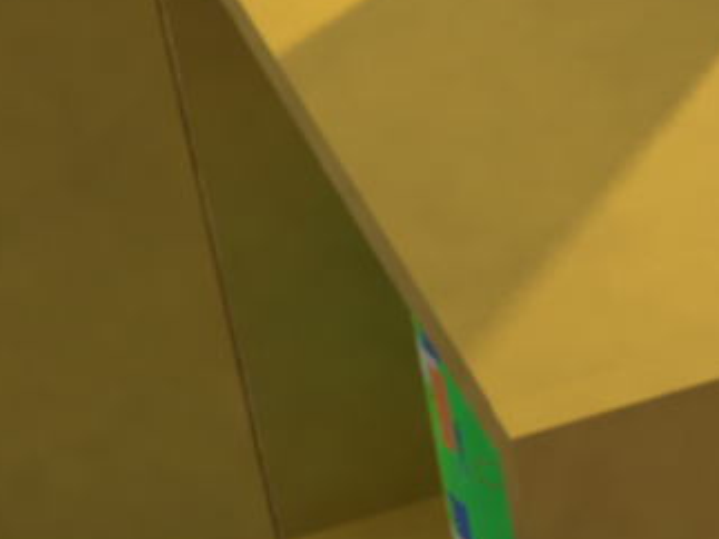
1. The spot at pixel column 254, row 45 and the spot at pixel column 294, row 337: distance in inches? Roughly is fine.
9 inches
2. depth from camera for the spot at pixel column 606, row 94
Measure in inches. Roughly is fine.
22 inches
3. What distance is the spot at pixel column 41, row 214 from the camera at in inches? Roughly is fine.
33 inches
4. Estimate depth: the spot at pixel column 294, row 337. Measure in inches. Roughly is fine.
33 inches
5. Could you work out the distance between the spot at pixel column 470, row 439 and the spot at pixel column 606, row 94 in inches? Roughly is fine.
8 inches
6. Please identify which of the spot at pixel column 254, row 45 and the spot at pixel column 470, row 439 is nearest the camera.
the spot at pixel column 254, row 45
7. Which one is less deep in the scene, the spot at pixel column 497, row 419 or the spot at pixel column 163, row 45?
the spot at pixel column 497, row 419
